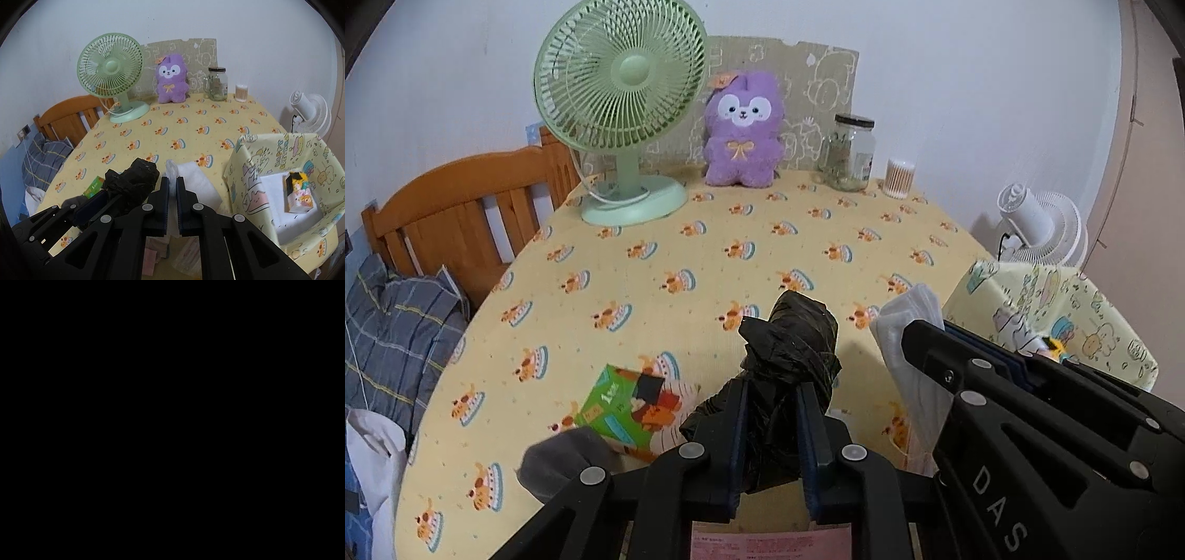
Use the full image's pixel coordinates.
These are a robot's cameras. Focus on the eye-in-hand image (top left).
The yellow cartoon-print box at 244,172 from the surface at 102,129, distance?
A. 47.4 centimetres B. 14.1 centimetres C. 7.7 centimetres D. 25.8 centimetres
A.
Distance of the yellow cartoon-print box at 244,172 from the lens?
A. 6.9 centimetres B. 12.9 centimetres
B.
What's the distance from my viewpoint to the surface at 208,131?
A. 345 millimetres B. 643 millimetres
A.
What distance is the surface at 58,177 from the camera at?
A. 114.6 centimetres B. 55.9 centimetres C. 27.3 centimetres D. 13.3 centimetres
C.
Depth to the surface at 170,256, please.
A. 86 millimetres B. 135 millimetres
B.
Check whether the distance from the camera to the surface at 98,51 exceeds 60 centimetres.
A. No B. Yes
A.
